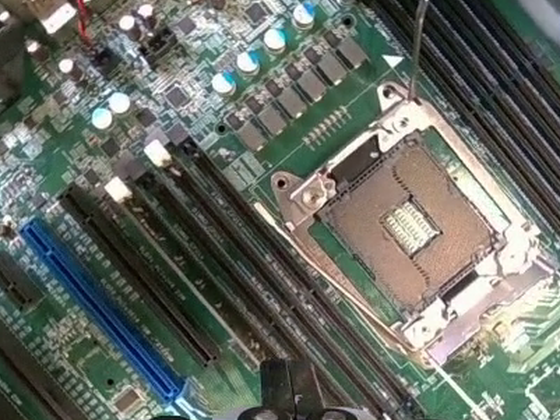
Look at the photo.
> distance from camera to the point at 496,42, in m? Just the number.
0.227
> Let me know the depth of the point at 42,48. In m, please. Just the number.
0.209
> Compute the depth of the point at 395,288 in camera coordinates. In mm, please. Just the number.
225
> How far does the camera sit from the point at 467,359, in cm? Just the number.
22.9
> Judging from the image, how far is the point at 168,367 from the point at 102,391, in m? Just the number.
0.030
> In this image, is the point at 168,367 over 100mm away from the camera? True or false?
True
